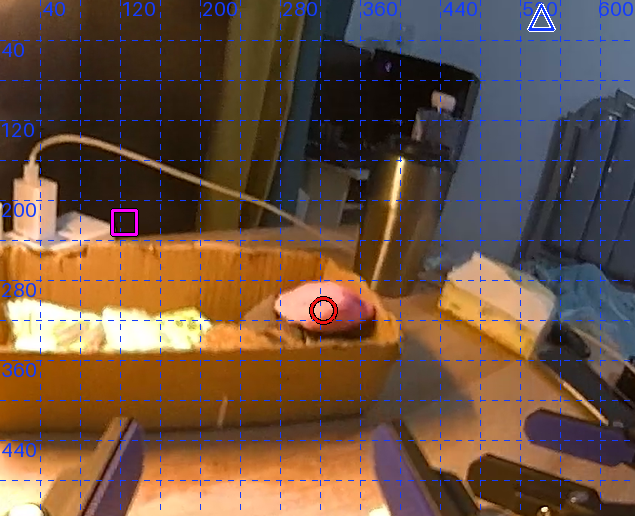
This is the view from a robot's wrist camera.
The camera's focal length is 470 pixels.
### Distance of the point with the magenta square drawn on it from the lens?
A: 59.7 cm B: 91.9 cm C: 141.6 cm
B: 91.9 cm

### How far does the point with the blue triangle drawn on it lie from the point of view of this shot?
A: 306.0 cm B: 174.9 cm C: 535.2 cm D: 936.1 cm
B: 174.9 cm

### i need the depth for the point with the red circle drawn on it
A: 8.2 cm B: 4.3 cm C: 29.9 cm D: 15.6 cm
C: 29.9 cm

